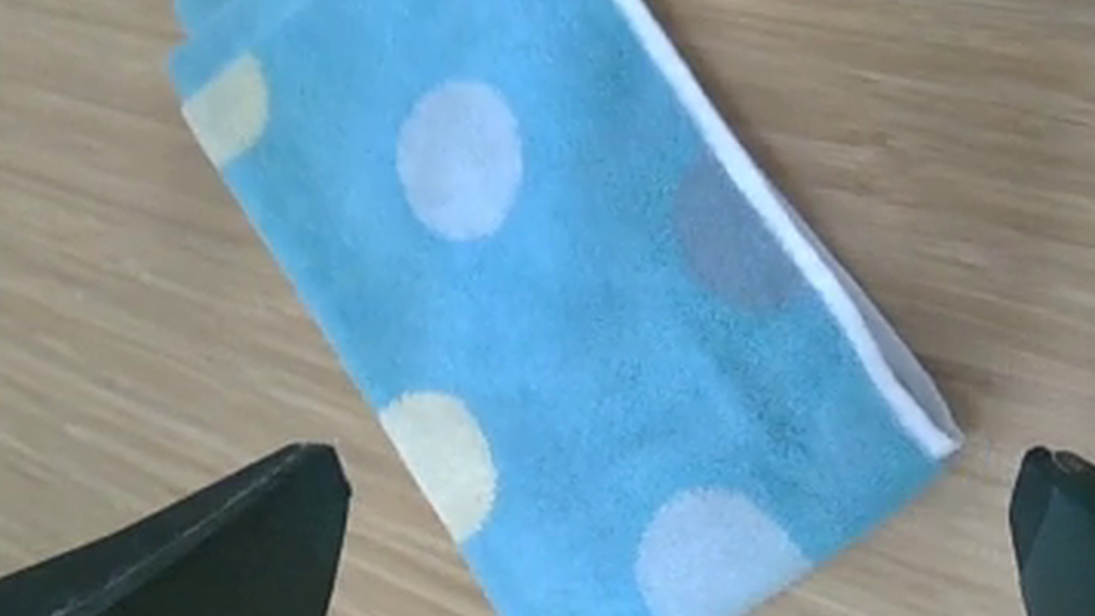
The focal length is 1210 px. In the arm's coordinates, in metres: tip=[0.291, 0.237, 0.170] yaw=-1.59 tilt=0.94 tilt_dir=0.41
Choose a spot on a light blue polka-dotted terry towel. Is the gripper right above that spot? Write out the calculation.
Light blue polka-dotted terry towel: at (651, 409)
Going straight down, the gripper lands at: (1004, 388)
Offset right in the picture: about -0.087 m
Offset up in the picture: about -0.009 m
Picture right, in the arm's axes = (cos(yaw), sin(yaw)) = (cos(-1.59), sin(-1.59)) = (-0.019, -1.000)
Picture up, in the arm's axes = (-sin(yaw), cos(yaw)) = (1.000, -0.019)
Move = offset right * picture right + offset up * picture up = -0.087 * (-0.019, -1.000) + (-0.009) * (1.000, -0.019) = (-0.007, 0.087) m
Goal = tip + move = (0.291, 0.237) + (-0.007, 0.087) = (0.284, 0.324) m
Length of the move = sqrt((-0.007)^2 + 0.087^2) = 0.087 m
Lined up (within 0.02 m)? 0.087 >= 0.02, so no
